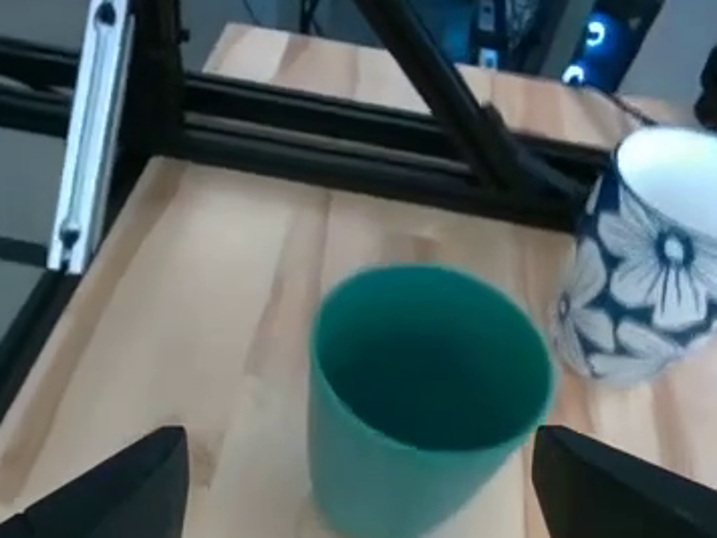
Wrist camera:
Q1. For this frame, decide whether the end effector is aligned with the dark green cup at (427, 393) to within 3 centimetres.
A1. No

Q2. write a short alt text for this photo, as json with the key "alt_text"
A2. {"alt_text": "a robot gripper reaching toward a green cup, with a floral-patterned cup nearby"}

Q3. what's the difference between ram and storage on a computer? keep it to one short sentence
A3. ram holds data temporarily while programs run, while storage keeps files even when the power is off.

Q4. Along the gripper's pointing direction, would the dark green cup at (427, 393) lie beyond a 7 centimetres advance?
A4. Yes

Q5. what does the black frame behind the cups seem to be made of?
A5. metal bars, probably aluminium

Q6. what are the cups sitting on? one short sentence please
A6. they're on a pale wooden tabletop with visible grain.

